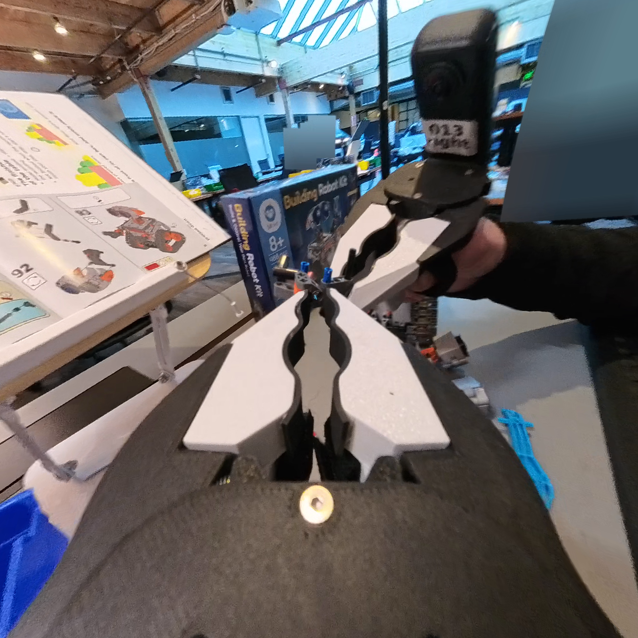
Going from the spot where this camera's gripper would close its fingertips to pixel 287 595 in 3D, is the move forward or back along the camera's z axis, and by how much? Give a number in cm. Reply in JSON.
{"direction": "back", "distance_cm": 11.2}

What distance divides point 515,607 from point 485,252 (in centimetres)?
23.5

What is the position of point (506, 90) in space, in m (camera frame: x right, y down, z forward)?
(3.225, -3.928, 4.603)

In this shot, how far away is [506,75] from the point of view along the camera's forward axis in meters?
4.703

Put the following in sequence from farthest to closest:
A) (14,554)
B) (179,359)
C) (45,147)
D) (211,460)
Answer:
1. (179,359)
2. (45,147)
3. (14,554)
4. (211,460)

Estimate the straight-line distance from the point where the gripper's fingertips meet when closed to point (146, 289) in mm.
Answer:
193

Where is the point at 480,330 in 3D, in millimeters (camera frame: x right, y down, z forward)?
(241, 17, 398)

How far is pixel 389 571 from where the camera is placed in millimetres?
41

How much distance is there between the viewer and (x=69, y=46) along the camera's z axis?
4399 mm

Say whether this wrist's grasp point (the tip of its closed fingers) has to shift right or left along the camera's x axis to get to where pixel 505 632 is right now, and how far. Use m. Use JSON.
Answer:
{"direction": "right", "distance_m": 0.025}

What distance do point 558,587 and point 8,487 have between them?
0.478 m

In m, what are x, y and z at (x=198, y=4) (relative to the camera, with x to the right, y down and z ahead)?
(-1.850, -4.813, 4.100)

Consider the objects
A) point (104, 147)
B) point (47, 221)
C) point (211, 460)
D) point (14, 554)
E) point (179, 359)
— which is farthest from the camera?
point (179, 359)

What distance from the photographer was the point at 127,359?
47.6cm

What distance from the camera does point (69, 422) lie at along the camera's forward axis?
365mm

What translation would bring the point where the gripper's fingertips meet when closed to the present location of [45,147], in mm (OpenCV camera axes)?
(-305, -175, 146)

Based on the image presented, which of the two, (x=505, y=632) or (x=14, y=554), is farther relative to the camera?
(x=14, y=554)

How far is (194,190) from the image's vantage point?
166.93 inches

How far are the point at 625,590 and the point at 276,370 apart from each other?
269 mm

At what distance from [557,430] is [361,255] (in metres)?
0.258

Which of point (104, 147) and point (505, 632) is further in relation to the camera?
point (104, 147)

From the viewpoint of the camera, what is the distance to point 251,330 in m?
0.101

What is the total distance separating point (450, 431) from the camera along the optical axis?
6.6 centimetres

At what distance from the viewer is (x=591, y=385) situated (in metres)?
0.291

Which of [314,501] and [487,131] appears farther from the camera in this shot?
[487,131]

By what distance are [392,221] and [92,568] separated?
212 mm

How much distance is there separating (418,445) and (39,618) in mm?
71
